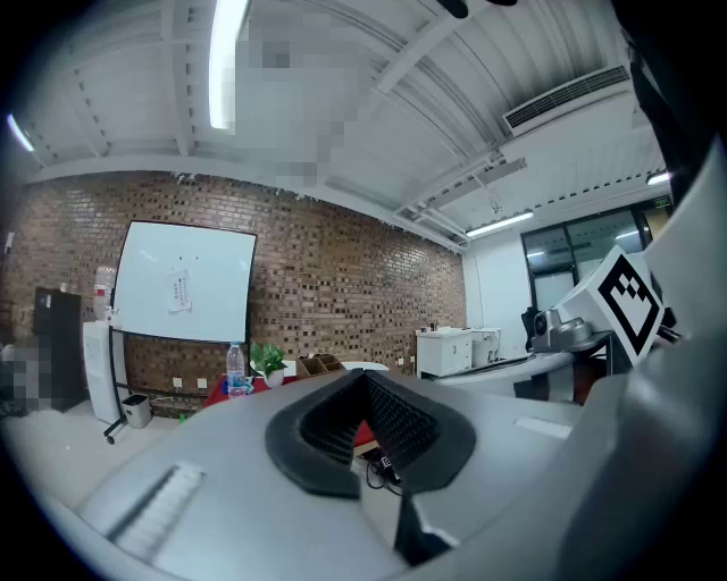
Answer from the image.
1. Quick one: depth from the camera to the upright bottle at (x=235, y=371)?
approx. 0.49m
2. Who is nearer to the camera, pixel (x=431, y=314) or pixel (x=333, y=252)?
pixel (x=333, y=252)
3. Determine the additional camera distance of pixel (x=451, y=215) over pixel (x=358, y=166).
approx. 1.04m
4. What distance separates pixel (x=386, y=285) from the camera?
approx. 2.38m
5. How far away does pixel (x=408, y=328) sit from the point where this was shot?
approx. 2.50m
